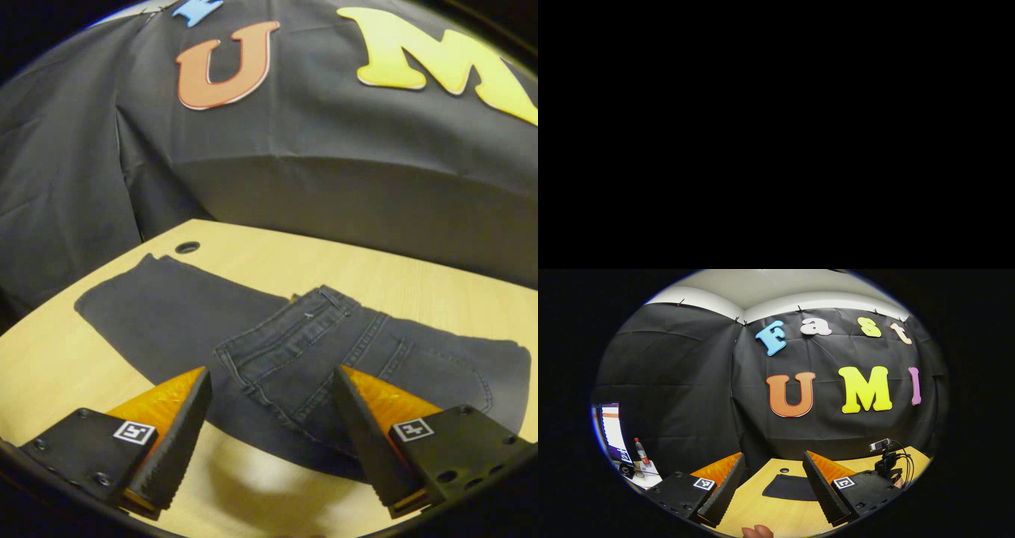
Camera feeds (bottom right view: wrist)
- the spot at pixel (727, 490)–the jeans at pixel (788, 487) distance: 448 mm
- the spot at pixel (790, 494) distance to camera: 336 mm
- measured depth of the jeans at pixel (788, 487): 385 mm
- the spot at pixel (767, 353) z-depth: 739 mm
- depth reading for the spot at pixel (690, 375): 597 mm
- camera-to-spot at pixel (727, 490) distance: 70 mm
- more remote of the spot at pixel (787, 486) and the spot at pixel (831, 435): the spot at pixel (831, 435)
